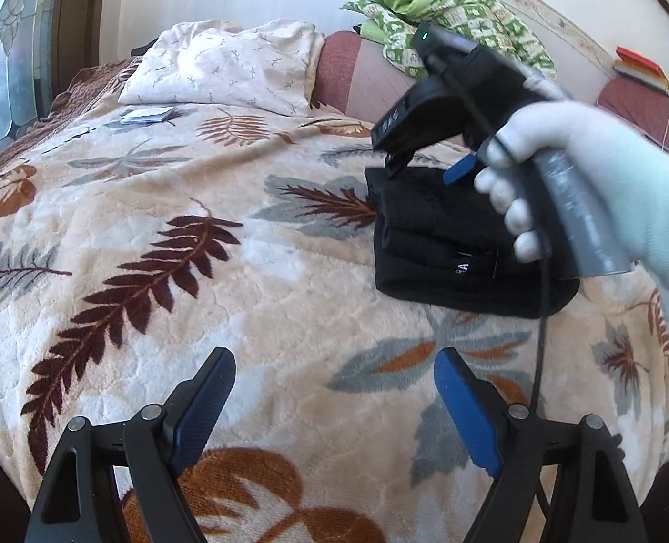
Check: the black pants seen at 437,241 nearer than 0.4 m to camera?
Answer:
yep
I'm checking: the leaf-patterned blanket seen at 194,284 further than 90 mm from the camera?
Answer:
yep
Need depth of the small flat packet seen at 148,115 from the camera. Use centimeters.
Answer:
35.5 cm
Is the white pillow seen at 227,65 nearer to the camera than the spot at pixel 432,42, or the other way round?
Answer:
the spot at pixel 432,42
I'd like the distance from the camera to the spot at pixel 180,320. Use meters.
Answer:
0.147 m
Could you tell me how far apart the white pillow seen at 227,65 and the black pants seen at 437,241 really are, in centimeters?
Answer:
49.4 cm
